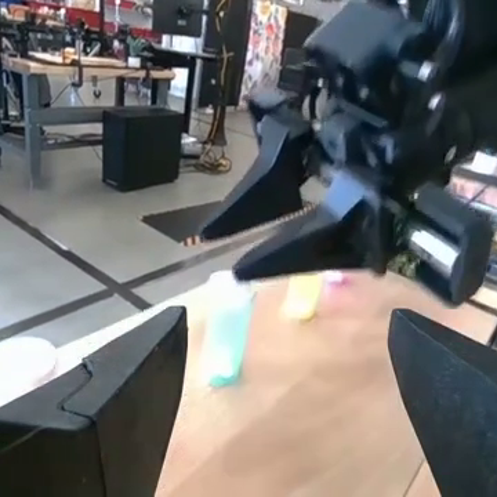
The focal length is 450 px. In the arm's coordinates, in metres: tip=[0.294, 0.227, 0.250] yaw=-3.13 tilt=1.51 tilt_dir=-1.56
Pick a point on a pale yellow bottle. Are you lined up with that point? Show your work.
Pale yellow bottle: pixel (301, 305)
Where the gripper would land if it went straight down: below the picture
Offset right in the picture ≈ 0.036 m
Offset up in the picture ≈ 0.197 m
Picture right, in the arm's axes = (cos(yaw), sin(yaw)) = (cos(-3.13), sin(-3.13)) = (-1.000, -0.012)
Picture up, in the arm's axes = (-sin(yaw), cos(yaw)) = (0.012, -1.000)
Move = offset right * picture right + offset up * picture up = 0.036 * (-1.000, -0.012) + 0.197 * (0.012, -1.000) = (-0.034, -0.197) m
Target = tip + move = (0.294, 0.227) + (-0.034, -0.197) = (0.260, 0.030) m
Length of the move = sqrt((-0.034)^2 + (-0.197)^2) = 0.200 m
Lined up (within 0.02 m)? 0.200 >= 0.02, so no
